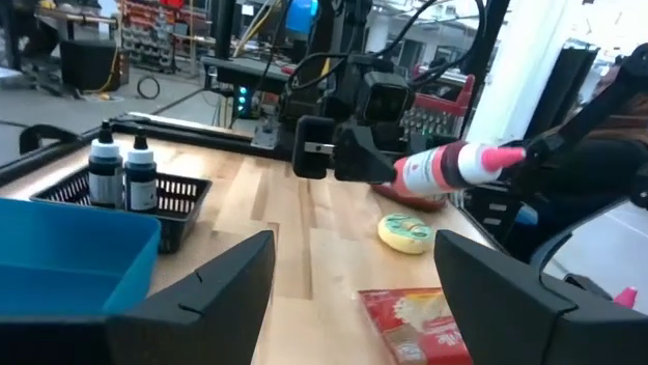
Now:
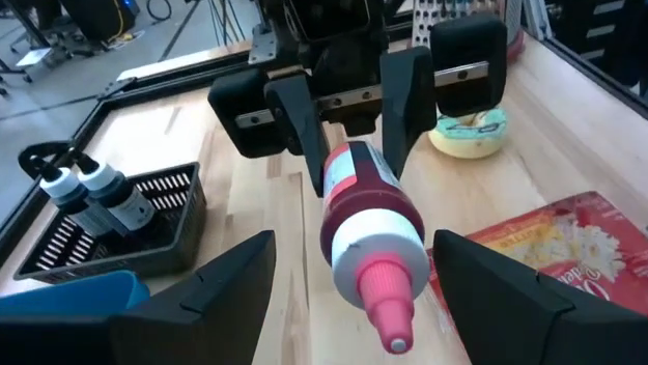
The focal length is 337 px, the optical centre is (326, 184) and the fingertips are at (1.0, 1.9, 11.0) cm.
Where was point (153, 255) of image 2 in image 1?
[167, 221]
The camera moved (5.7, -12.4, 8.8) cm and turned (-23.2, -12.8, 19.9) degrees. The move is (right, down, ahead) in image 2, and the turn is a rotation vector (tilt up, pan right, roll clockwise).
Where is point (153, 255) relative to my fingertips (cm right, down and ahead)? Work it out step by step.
Same point in image 1: (167, 221)
Lens distortion: small
Without the rotation = (167, 221) rotated by (23.2, 12.8, -19.9) degrees = (247, 123)
Shift in y = 123 - 255 = -132 px
Pixels from centre = 123 - 184 = -61 px
Depth = (focal length * move down - pixels from centre * move ahead) / shift = (337 * (-12.4) - (-61) * 8.8) / (-132) = (-4178.8 - (-536.8)) / (-132) = -3642 / (-132) = 27.6 cm
Right of the camera = (x - centre x) * depth / focal length = (153 - 326) * 27.6 / 337 = -14.2 cm
Down from the camera = (y - centre y) * depth / focal length = (255 - 184) * 27.6 / 337 = 5.8 cm
From the fingertips = (right, down, depth) - fingertips = (-14.2, 5.8, 27.6) - (1.0, 1.9, 11.0) = (-15.2, 3.9, 16.6) cm
If I closed now, would that point be between the fingertips? no
